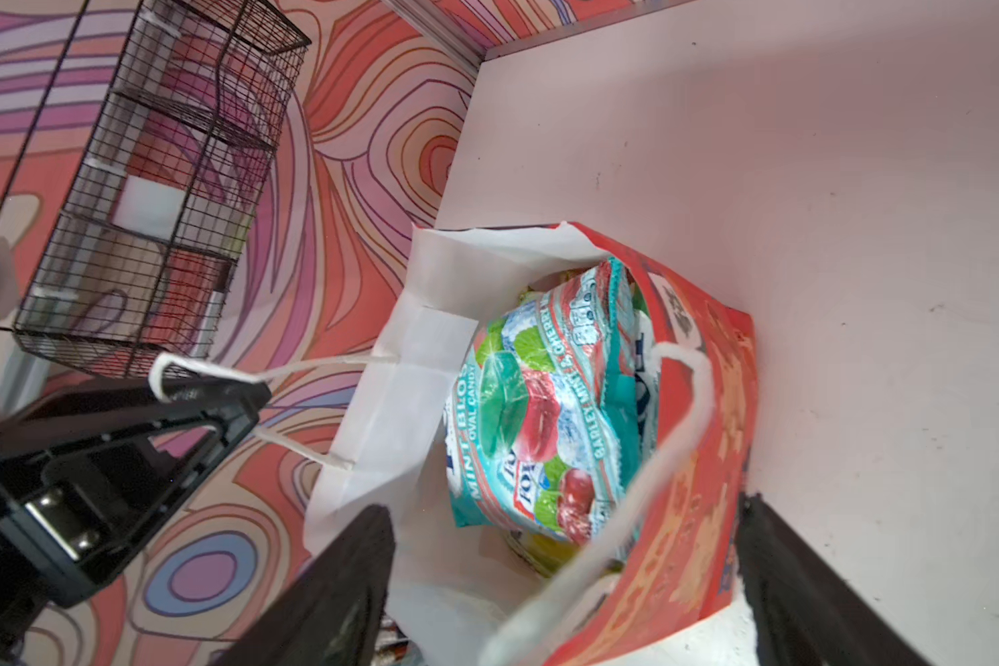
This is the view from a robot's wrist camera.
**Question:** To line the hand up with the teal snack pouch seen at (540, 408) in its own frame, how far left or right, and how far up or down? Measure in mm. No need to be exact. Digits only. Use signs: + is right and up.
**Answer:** [-6, -71]

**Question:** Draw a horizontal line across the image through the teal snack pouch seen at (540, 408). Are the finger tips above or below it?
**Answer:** Below.

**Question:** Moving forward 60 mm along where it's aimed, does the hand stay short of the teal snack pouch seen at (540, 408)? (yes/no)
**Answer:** Yes.

